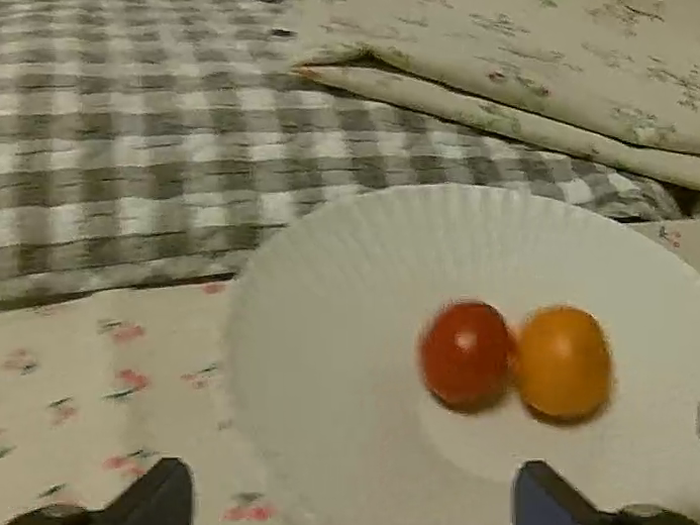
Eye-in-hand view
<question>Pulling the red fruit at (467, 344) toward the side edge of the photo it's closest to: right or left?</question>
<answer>right</answer>
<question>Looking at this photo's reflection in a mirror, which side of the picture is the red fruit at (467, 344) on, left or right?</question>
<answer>left</answer>
